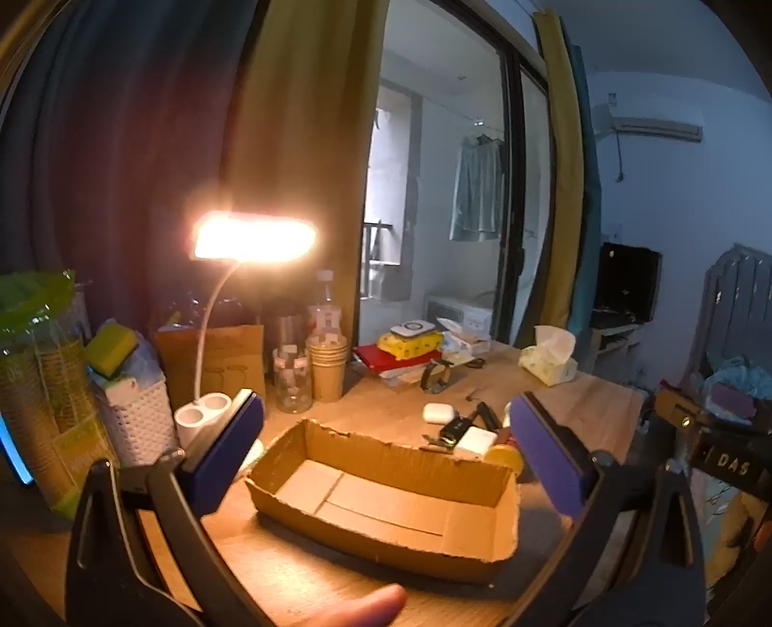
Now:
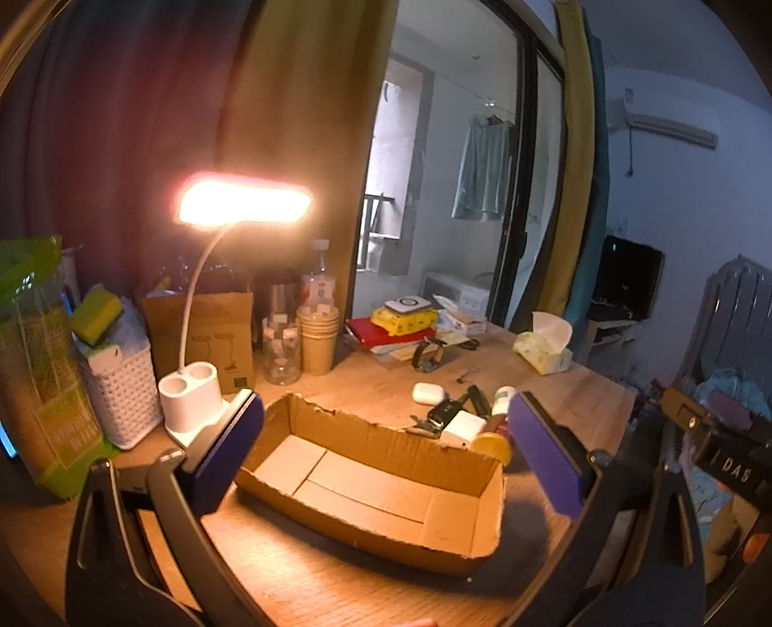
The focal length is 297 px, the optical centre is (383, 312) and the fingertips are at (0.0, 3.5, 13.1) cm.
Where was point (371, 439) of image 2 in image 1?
[386, 458]
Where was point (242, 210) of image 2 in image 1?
[249, 244]
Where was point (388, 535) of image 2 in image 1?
[408, 546]
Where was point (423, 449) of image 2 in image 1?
[437, 464]
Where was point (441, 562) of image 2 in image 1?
[462, 570]
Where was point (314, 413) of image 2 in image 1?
[329, 437]
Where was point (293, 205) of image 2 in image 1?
[300, 238]
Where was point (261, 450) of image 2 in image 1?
[279, 475]
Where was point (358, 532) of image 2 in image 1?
[379, 545]
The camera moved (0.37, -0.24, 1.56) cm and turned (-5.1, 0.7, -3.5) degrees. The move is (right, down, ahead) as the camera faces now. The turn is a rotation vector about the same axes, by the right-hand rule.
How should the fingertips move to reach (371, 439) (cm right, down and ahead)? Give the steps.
Match in image 1: (386, 458)
Lens distortion: too large to triangulate
Depth ≈ 31.4 cm
Right of the camera ≈ -1.4 cm
Down from the camera ≈ 14.4 cm
Offset = (right, down, depth) - fingertips = (-1.4, 14.4, 31.4) - (0.0, 3.5, 13.1) = (-1.4, 10.9, 18.3) cm
Would the fingertips close on that exact spot? no
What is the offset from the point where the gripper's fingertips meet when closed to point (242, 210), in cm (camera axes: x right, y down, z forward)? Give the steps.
Match in image 1: (249, 244)
Lens distortion: too large to triangulate
Depth ≈ 23.0 cm
Right of the camera ≈ -12.5 cm
Down from the camera ≈ -9.0 cm
Offset = (right, down, depth) - fingertips = (-12.5, -9.0, 23.0) - (0.0, 3.5, 13.1) = (-12.5, -12.5, 9.9) cm
Would the fingertips close on that exact spot? no
